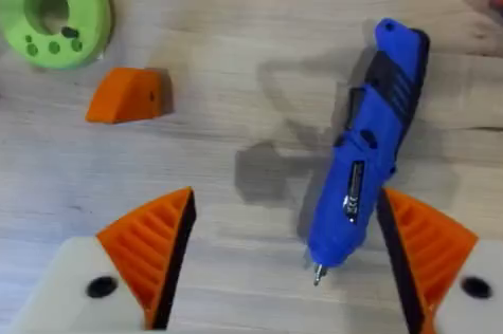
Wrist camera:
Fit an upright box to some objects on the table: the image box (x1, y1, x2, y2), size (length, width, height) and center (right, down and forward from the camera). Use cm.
1. orange plastic part: [86, 68, 163, 124], [3.8, 2.5, 8.7], [-8.9, -5.6, 30.8] cm

